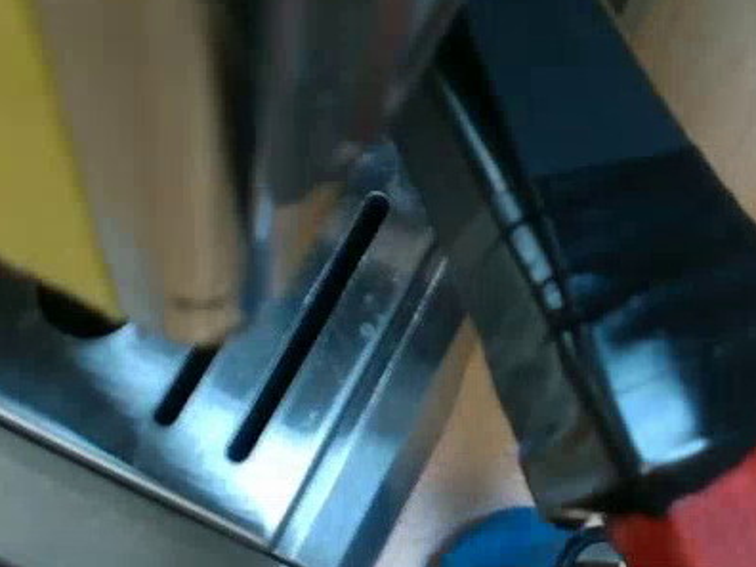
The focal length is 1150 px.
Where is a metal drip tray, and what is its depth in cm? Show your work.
Location: (281, 438)
Edge pixels: (2, 432), (461, 361)
Span in pixels = sqrt((461 - 2)**2 + (432 - 361)**2) = 464 px
Real span ~ 9.3 cm
Distance = focal length * real span / span in pixels = 1150 * 9.3 / 464 = 23.0 cm
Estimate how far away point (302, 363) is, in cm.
23.6
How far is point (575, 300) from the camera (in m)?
0.100
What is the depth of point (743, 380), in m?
0.103
